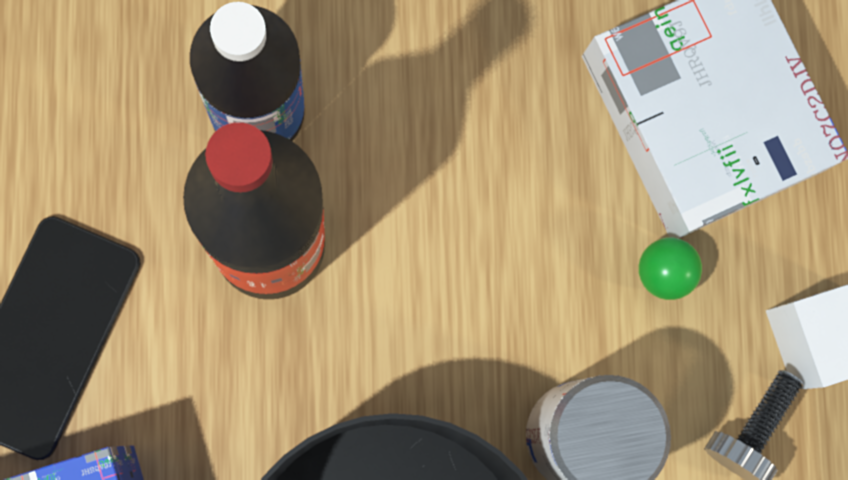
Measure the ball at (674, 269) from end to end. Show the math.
True size ≈ 4.2 cm
Endpoints: (638, 269), (701, 269)
Size in pixels = 701 - 638 = 63 px
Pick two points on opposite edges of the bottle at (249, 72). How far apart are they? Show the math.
True size ≈ 6.4 cm
Endpoints: (193, 77), (300, 68)
Size in pixels = √((300 - 193)² + (77 - 68)²) = 107 px
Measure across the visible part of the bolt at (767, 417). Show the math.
True size ≈ 7.6 cm
Endpoints: (732, 471), (795, 377)
Size in pixels = √((795 - 732)² + (471 - 377)²) = 113 px
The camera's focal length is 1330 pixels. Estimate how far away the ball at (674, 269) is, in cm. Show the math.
Depth = focal length × true size / size in pixels = 1330 × 4.2 / 63 = 88.7 cm
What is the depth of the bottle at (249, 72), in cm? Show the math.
Depth = focal length × true size / size in pixels = 1330 × 6.4 / 107 = 79.6 cm
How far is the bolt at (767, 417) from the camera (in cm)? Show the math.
Depth = focal length × true size / size in pixels = 1330 × 7.6 / 113 = 89.5 cm
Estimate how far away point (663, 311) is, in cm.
92.6
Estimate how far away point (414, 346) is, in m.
0.911
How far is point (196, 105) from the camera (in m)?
0.925
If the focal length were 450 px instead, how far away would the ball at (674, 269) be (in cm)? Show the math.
Depth = focal length × true size / size in pixels = 450 × 4.2 / 63 = 30.0 cm
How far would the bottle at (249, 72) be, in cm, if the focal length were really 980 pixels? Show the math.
Depth = focal length × true size / size in pixels = 980 × 6.4 / 107 = 58.6 cm
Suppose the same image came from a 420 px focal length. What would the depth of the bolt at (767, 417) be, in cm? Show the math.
Depth = focal length × true size / size in pixels = 420 × 7.6 / 113 = 28.2 cm
